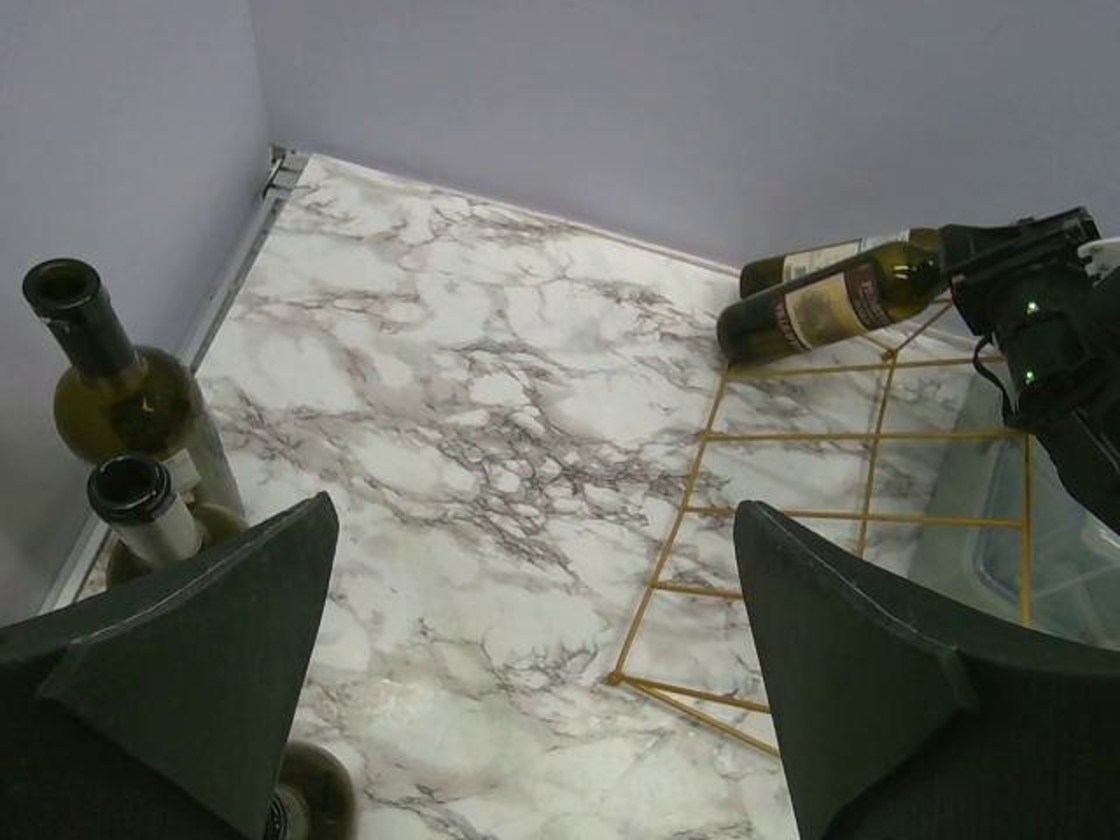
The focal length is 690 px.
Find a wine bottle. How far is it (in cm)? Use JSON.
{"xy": [881, 287], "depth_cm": 60.9}
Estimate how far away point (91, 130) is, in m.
0.457
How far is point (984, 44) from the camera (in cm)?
60.2
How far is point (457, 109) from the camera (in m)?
0.717
